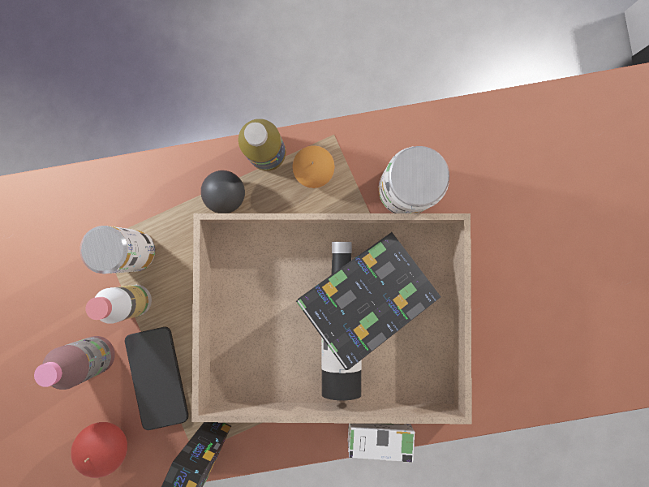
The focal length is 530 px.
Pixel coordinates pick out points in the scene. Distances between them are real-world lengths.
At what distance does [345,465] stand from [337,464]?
26 mm

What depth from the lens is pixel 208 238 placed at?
821 mm

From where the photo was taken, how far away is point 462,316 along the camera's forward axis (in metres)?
0.78

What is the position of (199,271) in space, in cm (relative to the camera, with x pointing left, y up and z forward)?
(18.1, -4.0, 76.9)

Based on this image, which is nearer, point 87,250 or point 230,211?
point 87,250

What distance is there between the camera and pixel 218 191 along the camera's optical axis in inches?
30.69

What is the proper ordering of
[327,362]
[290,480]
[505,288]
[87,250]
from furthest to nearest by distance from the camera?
[290,480] > [505,288] > [327,362] > [87,250]

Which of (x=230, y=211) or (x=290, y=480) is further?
(x=290, y=480)

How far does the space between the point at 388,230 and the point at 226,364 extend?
33.2cm

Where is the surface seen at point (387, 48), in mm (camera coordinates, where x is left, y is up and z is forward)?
(-203, 629, 1713)

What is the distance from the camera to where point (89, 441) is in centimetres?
77.3

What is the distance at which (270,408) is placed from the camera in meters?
0.80

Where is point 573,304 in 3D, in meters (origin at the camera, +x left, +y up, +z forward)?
(-0.390, -0.096, 0.834)

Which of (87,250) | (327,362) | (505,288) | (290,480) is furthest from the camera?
(290,480)

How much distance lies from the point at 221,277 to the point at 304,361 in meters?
0.19

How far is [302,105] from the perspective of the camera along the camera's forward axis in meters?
1.71

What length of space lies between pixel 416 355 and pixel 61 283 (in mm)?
575

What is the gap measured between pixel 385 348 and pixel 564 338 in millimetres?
280

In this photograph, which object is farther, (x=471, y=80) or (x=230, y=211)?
(x=471, y=80)

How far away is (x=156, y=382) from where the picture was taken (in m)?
0.83

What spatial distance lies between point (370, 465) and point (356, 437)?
1.01 m

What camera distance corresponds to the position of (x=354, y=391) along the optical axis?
30.67 inches

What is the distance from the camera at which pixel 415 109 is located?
2.778 ft
